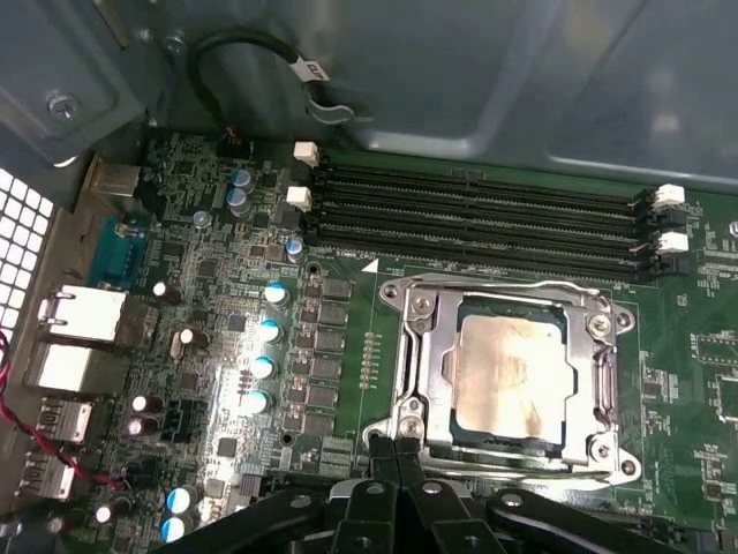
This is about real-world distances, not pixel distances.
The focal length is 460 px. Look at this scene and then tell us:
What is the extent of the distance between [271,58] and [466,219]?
0.318ft

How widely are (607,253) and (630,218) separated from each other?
0.063 feet

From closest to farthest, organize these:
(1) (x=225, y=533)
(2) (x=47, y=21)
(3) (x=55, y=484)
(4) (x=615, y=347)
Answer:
(1) (x=225, y=533) → (2) (x=47, y=21) → (3) (x=55, y=484) → (4) (x=615, y=347)

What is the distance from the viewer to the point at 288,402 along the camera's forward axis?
0.171 m

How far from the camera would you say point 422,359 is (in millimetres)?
172

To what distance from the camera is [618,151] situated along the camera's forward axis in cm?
18.4

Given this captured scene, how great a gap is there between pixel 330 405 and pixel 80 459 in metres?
0.086

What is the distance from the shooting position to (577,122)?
0.171m

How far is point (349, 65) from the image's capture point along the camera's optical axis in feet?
0.526

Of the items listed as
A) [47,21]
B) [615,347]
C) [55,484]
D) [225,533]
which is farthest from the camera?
[615,347]

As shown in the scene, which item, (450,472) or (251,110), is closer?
(450,472)

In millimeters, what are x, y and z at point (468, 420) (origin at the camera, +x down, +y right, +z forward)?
(50, 37, 164)

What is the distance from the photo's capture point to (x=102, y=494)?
159mm

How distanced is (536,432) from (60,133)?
0.183 m

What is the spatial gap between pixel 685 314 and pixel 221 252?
0.625 ft

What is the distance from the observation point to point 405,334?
17.6 centimetres

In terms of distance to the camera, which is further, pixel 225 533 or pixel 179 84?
pixel 179 84

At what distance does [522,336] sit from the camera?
0.172 m

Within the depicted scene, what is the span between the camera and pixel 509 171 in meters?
0.199

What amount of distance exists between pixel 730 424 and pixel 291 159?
20.5 centimetres

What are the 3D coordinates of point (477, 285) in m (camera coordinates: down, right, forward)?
(0.001, 0.044, 0.182)

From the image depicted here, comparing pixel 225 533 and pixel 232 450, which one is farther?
pixel 232 450

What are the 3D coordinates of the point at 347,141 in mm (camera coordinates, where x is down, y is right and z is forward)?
(-61, -8, 200)
